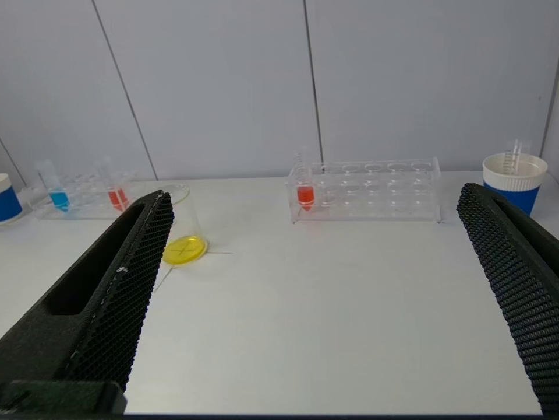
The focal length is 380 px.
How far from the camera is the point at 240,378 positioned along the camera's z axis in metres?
0.399

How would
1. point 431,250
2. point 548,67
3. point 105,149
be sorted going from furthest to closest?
1. point 105,149
2. point 548,67
3. point 431,250

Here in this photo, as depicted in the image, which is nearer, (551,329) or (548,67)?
(551,329)

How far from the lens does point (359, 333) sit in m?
0.423

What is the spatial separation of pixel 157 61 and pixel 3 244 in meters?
0.467

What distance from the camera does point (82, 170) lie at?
0.941 meters

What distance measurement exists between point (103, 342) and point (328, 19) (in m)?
0.668

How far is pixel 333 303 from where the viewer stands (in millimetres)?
468

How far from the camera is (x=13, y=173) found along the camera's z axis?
3.282 ft

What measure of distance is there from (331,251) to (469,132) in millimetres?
355

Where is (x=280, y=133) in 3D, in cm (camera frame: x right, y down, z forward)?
(0.3, -15.3, 76.6)

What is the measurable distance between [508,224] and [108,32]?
32.58 inches

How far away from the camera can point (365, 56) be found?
25.77 inches

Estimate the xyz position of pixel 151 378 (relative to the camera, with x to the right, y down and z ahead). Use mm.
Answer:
(-141, 186, 418)

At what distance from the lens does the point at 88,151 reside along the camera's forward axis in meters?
0.907

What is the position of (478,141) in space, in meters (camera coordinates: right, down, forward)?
(0.363, -0.125, 0.684)

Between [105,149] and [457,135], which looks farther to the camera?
[105,149]

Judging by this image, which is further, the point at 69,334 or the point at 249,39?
the point at 249,39

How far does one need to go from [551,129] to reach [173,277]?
2.200ft

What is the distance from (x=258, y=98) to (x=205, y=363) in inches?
19.74

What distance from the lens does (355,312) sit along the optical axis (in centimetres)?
45.1

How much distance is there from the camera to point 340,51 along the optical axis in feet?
2.164

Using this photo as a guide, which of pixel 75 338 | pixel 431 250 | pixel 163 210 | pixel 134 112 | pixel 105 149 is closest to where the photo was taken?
pixel 75 338
